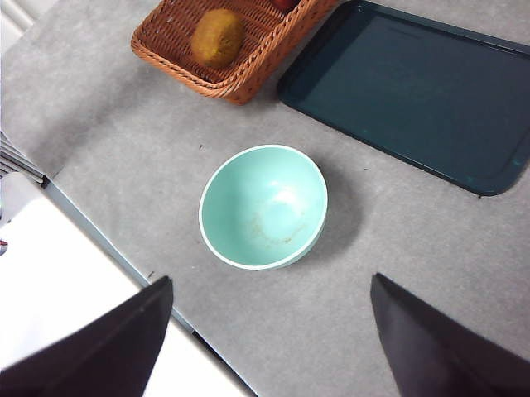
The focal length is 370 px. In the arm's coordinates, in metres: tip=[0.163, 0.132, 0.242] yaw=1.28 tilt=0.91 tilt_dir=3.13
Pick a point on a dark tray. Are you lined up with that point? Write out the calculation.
Dark tray: pixel (433, 93)
Spot straight below the gripper: (359, 354)
Error right in the picture: about 0.100 m
Error up in the picture: about 0.245 m
Picture right, in the arm's axes = (cos(yaw), sin(yaw)) = (cos(1.28), sin(1.28)) = (0.287, 0.958)
Picture up, in the arm's axes = (-sin(yaw), cos(yaw)) = (-0.958, 0.287)
Move = error right * picture right + error up * picture up = 0.100 * (0.287, 0.958) + 0.245 * (-0.958, 0.287) = (-0.206, 0.166) m
Target = tip + move = (0.163, 0.132) + (-0.206, 0.166) = (-0.043, 0.298) m
Distance to move = sqrt((-0.206)^2 + 0.166^2) = 0.265 m
Lined up (within 0.02 m)? 0.265 >= 0.02, so no
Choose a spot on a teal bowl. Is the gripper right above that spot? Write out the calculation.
Teal bowl: pixel (263, 202)
Spot straight below the gripper: (359, 354)
Error right in the picture: about -0.083 m
Error up in the picture: about 0.148 m
Picture right, in the arm's axes = (cos(yaw), sin(yaw)) = (cos(1.28), sin(1.28)) = (0.287, 0.958)
Picture up, in the arm's axes = (-sin(yaw), cos(yaw)) = (-0.958, 0.287)
Move = error right * picture right + error up * picture up = -0.083 * (0.287, 0.958) + 0.148 * (-0.958, 0.287) = (-0.166, -0.037) m
Target = tip + move = (0.163, 0.132) + (-0.166, -0.037) = (-0.003, 0.095) m
Distance to move = sqrt((-0.166)^2 + (-0.037)^2) = 0.170 m
Lined up (within 0.02 m)? 0.170 >= 0.02, so no
